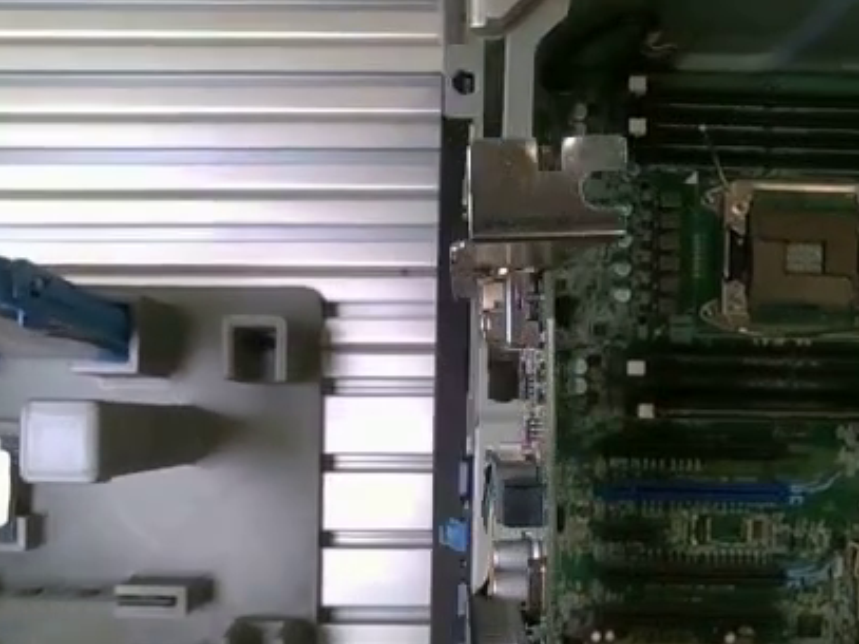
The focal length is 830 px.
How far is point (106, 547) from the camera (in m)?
0.423
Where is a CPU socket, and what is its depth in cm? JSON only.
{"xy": [813, 256], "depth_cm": 40.5}
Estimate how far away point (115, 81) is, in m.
0.431
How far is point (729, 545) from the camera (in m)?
0.409
